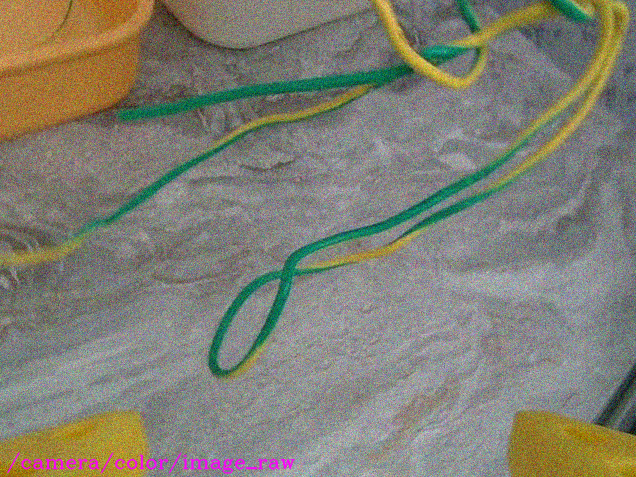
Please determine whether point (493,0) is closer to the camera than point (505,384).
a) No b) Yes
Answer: a
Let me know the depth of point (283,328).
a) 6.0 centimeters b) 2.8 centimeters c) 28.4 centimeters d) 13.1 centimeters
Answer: c
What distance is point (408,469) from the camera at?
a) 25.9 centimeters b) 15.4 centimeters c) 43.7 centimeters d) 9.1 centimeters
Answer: a
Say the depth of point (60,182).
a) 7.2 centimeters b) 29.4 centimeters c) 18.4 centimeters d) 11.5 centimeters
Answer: b
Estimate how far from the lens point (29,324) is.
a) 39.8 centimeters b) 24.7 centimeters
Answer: b
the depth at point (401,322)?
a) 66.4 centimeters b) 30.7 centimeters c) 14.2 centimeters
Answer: b
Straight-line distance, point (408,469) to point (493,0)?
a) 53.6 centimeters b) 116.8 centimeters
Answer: a
